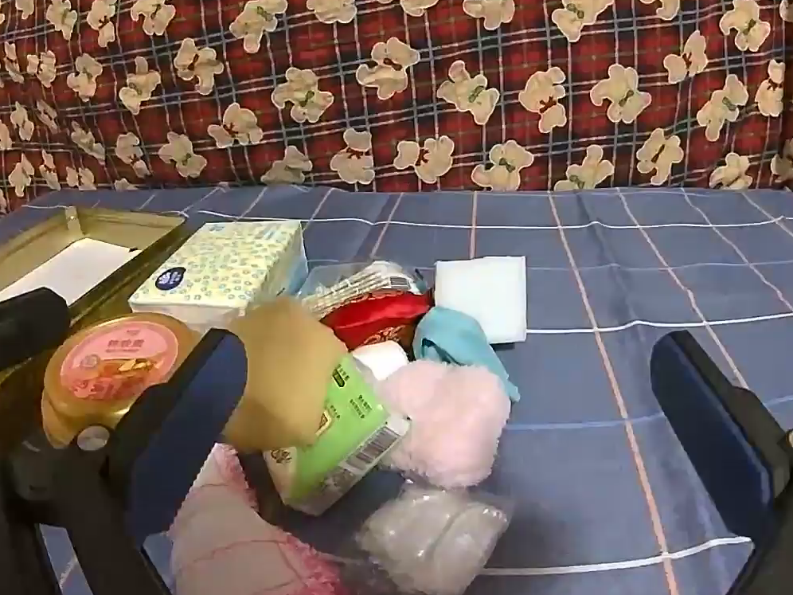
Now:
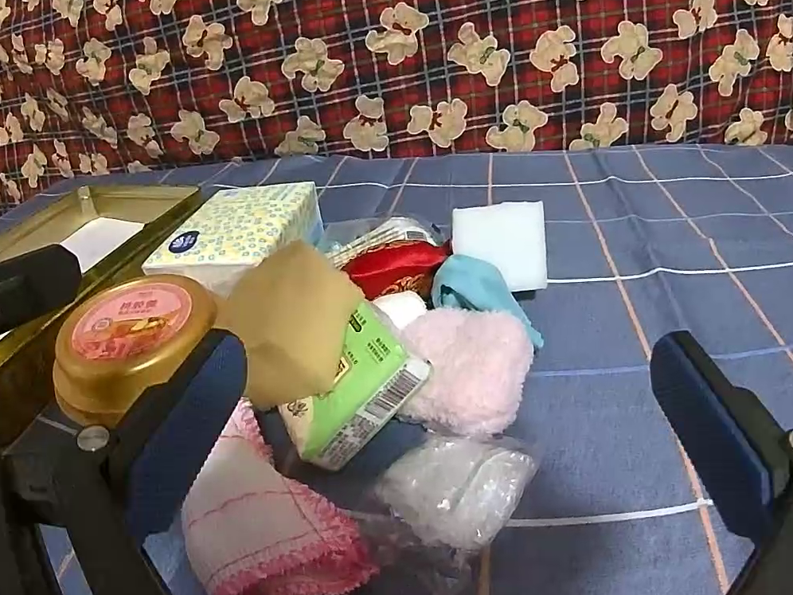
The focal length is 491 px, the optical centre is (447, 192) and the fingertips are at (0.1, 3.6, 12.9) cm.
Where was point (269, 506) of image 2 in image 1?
[256, 554]
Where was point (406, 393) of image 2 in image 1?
[386, 447]
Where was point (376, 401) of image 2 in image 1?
[357, 455]
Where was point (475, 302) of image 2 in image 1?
[455, 355]
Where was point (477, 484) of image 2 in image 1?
[452, 535]
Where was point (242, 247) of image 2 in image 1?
[227, 289]
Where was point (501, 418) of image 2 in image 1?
[477, 472]
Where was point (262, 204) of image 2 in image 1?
[248, 243]
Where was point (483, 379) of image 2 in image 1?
[460, 433]
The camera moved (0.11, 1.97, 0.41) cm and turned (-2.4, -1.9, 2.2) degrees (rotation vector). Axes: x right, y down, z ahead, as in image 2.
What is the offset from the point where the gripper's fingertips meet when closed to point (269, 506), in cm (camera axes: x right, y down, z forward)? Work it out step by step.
In image 1: (256, 554)
Lens distortion: too large to triangulate
Depth by eye: about 13.0 cm
Right of the camera: about -5.9 cm
Down from the camera: about 10.4 cm
Offset = (right, down, depth) - fingertips = (-5.9, 10.4, 13.0) - (0.1, 3.6, 12.9) = (-6.0, 6.8, 0.1) cm
Is that point where the fingertips would close? no
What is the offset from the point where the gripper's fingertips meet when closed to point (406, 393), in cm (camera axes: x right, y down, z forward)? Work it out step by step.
In image 1: (386, 447)
Lens distortion: too large to triangulate
Depth by eye: about 19.5 cm
Right of the camera: about -1.7 cm
Down from the camera: about 8.5 cm
Offset = (right, down, depth) - fingertips = (-1.7, 8.5, 19.5) - (0.1, 3.6, 12.9) = (-1.8, 4.9, 6.6) cm
Is that point where the fingertips would close? no
